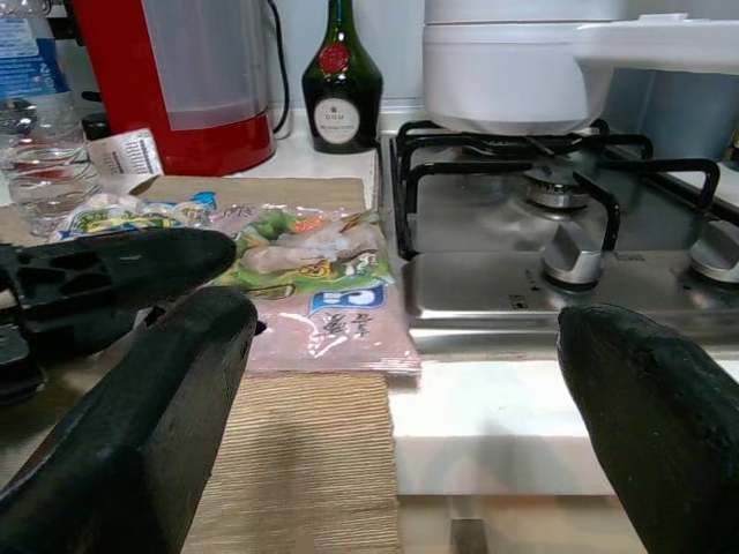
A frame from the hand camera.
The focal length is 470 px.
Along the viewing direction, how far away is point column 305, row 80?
Its depth is about 22.1 inches.
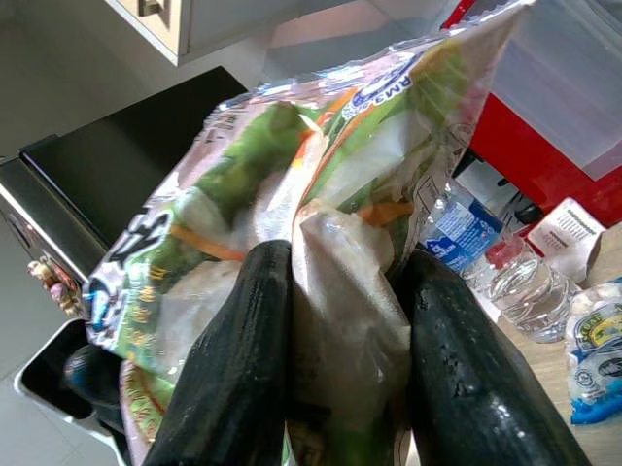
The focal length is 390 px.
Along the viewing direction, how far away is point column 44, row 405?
Its depth is about 8.2 inches.
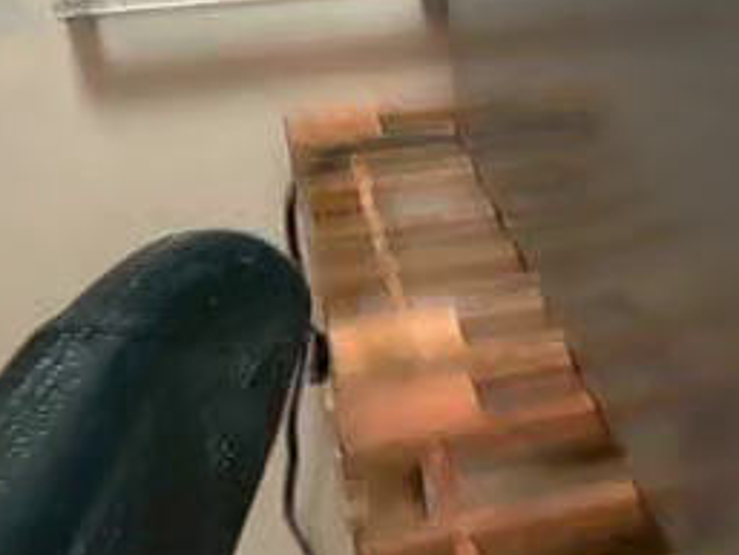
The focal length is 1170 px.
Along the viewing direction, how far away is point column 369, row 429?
Its depth is about 16.7 inches.
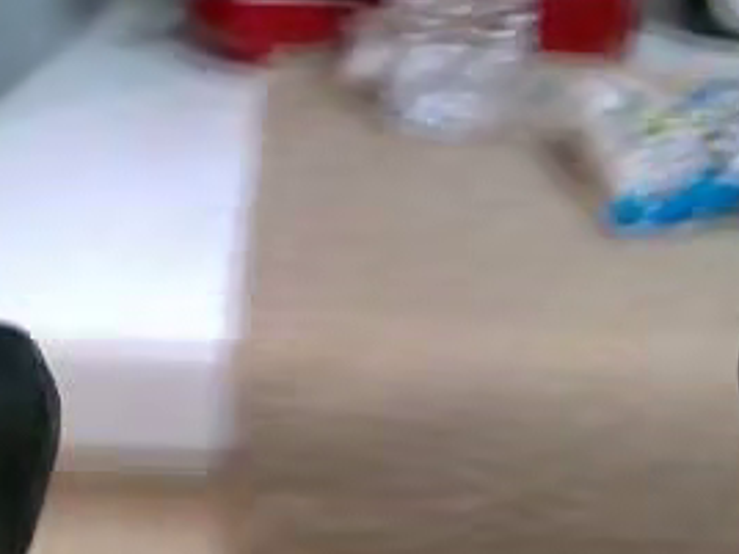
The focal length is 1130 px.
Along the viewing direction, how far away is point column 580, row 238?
Its depth is about 14.6 inches.
